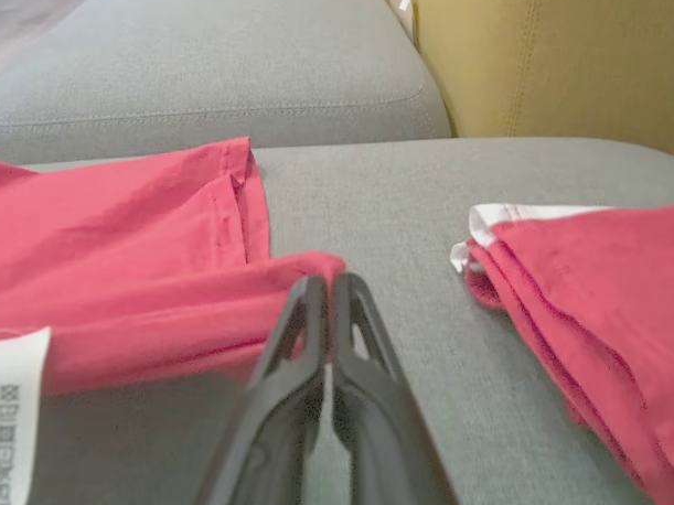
Operator: Tell me the distance from the viewpoint to the surface at <460, 162>. (Unit: inches)
Robot: 14.9
Operator: camera to the red hem at pixel <145, 294> distance pls
(Unit: inches)
Robot: 6.5
Operator: Between the surface at <460, 162> and the red hem at pixel <145, 294>, how far is it (inches)?
Robot: 10.6
